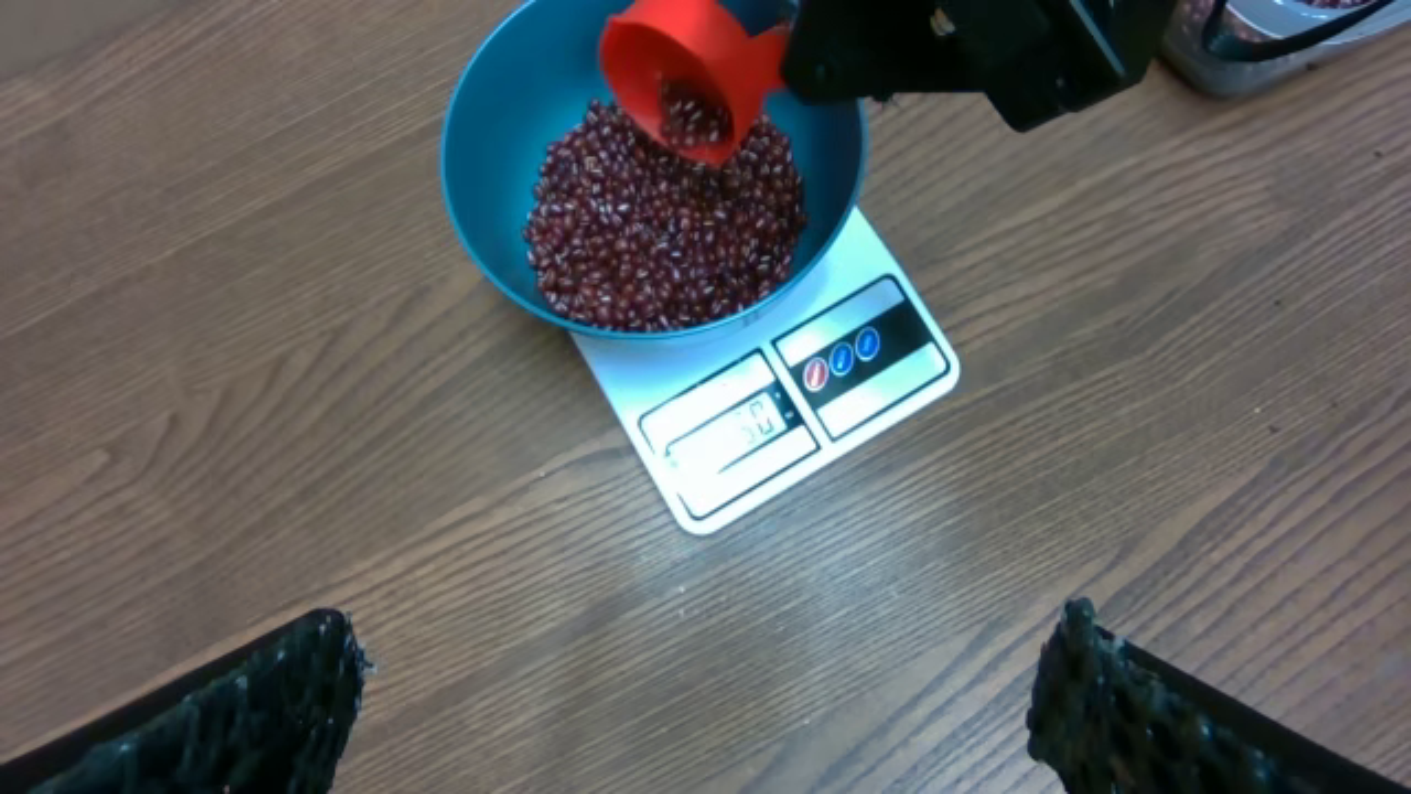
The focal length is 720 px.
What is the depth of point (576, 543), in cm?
34.3
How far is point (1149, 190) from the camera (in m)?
0.37
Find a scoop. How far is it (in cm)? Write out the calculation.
Position in the image: (673, 40)
Edge pixels: (600, 39), (764, 103)
Apparent size = sqrt((764 - 600)**2 + (103 - 39)**2) = 176 px
True size ~ 6.5 cm
Depth = focal length * true size / apparent size = 720 * 6.5 / 176 = 26.6 cm
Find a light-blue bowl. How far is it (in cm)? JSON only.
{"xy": [532, 80], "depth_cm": 31.7}
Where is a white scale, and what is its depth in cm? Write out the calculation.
Position in the image: (746, 404)
Edge pixels: (633, 440), (909, 283)
Apparent size = sqrt((909 - 633)**2 + (440 - 283)**2) = 318 px
True size ~ 15.1 cm
Depth = focal length * true size / apparent size = 720 * 15.1 / 318 = 34.2 cm
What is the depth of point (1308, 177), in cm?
36.6
